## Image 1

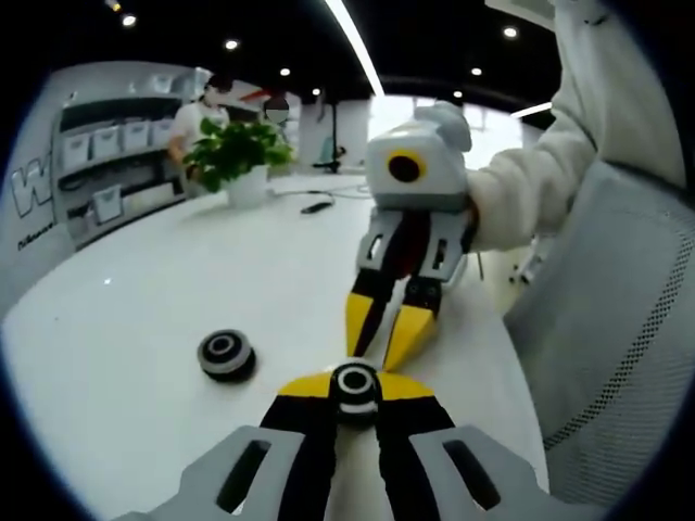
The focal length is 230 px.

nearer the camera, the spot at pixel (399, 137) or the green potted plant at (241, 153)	the spot at pixel (399, 137)
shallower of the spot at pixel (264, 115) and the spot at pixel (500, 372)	the spot at pixel (500, 372)
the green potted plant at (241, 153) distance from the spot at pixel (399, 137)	59.8 centimetres
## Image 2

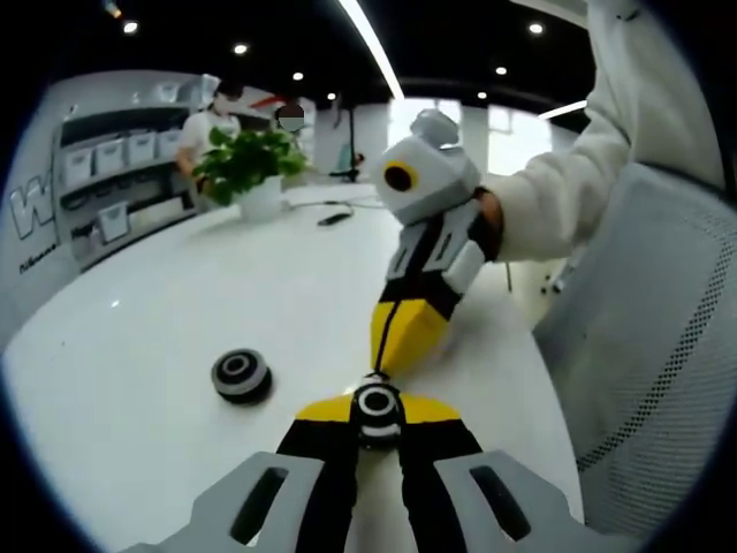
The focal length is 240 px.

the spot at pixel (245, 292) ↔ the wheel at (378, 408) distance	22.5 centimetres
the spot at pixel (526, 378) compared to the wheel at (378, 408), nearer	the wheel at (378, 408)
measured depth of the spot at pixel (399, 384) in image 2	15.6 centimetres
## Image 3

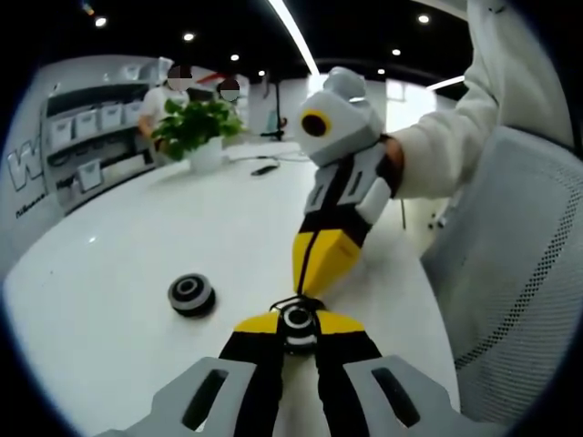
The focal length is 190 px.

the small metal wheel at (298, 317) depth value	12.4 centimetres
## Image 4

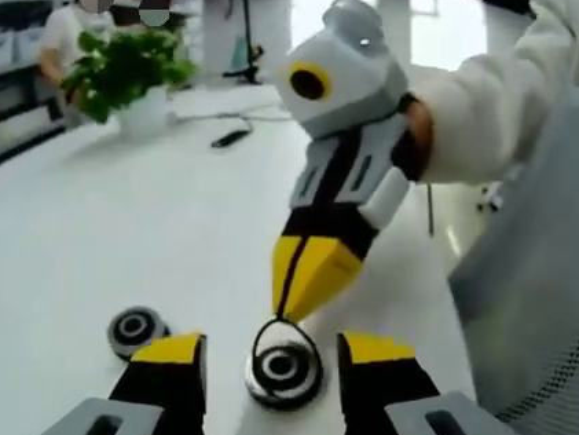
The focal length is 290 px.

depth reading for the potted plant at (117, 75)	53.4 centimetres
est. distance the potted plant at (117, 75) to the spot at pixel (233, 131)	31.8 centimetres
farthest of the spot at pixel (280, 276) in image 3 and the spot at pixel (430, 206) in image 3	the spot at pixel (430, 206) in image 3
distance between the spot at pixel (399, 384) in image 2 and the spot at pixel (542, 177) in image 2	23.6 centimetres
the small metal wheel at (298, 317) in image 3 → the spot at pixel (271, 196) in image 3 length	29.1 centimetres
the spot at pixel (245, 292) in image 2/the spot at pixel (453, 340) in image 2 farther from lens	the spot at pixel (245, 292) in image 2
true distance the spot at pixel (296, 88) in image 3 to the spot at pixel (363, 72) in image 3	191.7 centimetres
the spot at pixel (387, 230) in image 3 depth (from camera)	25.6 centimetres
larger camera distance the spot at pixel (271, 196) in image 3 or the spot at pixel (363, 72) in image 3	the spot at pixel (363, 72) in image 3
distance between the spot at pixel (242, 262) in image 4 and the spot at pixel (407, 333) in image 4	15.1 centimetres
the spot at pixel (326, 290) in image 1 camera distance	24.2 centimetres
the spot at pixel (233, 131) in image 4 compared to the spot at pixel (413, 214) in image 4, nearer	the spot at pixel (413, 214) in image 4
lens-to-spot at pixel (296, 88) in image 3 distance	436.1 centimetres
